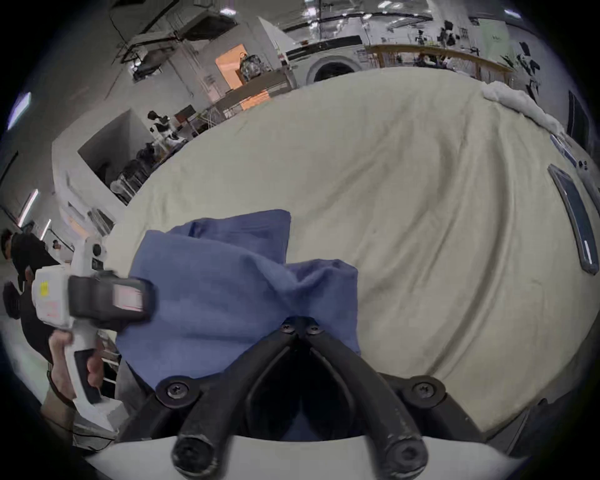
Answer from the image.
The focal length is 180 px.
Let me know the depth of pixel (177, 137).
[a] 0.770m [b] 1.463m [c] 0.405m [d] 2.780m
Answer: d
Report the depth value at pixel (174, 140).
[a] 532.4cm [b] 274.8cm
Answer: b
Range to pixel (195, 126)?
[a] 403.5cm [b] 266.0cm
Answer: a
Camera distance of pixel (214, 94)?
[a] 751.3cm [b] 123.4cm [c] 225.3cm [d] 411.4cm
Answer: d
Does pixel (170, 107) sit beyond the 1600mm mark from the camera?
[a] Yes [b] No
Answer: a
